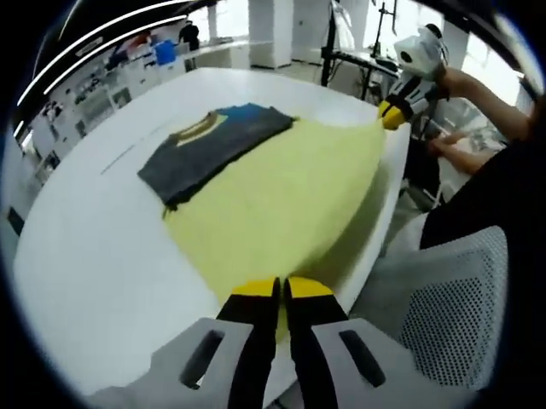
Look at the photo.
| the spot at (426, 268) camera range (centimetres) | 13 |
| the spot at (278, 54) observed depth (centimetres) | 311 |
| depth gap the spot at (304, 85) vs the spot at (167, 263) (centimetres) | 37 |
